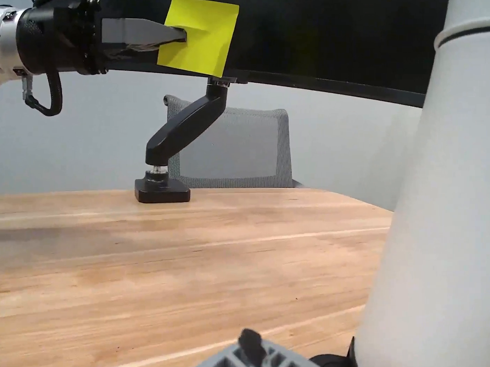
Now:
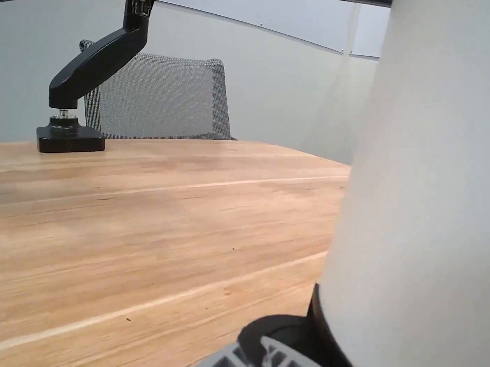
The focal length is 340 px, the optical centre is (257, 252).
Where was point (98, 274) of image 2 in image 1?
[201, 314]
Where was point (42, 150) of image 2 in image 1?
[140, 200]
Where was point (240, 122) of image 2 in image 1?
[301, 159]
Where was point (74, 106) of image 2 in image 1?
[165, 164]
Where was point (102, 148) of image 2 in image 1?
[187, 200]
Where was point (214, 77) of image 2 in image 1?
[279, 125]
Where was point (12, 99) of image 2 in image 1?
[97, 136]
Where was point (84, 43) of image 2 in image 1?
[168, 99]
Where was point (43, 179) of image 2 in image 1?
[148, 230]
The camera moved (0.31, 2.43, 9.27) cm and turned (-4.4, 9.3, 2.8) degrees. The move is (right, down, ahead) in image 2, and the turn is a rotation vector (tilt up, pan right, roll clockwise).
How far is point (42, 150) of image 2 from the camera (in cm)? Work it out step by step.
In image 1: (140, 200)
Lens distortion: too large to triangulate
Estimated depth ≈ 47.4 cm
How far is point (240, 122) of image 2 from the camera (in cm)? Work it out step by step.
In image 1: (301, 159)
Lens distortion: small
Corrected for the turn = (301, 159) rotated by (4.4, -9.3, -2.8) degrees = (241, 130)
Shift in y = 130 - 122 = 8 px, too small to triangulate
Estimated depth ≈ 209.0 cm
